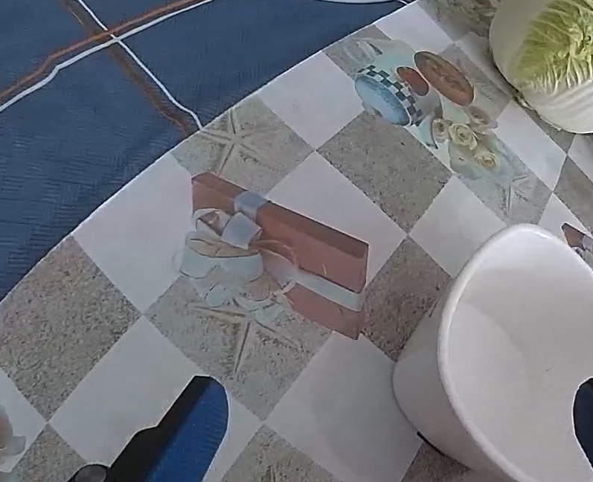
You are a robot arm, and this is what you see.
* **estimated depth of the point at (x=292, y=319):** 20.1 centimeters.
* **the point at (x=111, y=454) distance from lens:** 15.5 centimeters.
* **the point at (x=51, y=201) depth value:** 19.0 centimeters.
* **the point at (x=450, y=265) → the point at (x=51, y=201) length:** 20.7 centimeters.
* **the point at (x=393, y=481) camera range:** 18.1 centimeters.
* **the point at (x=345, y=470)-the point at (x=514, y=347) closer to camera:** The point at (x=345, y=470).
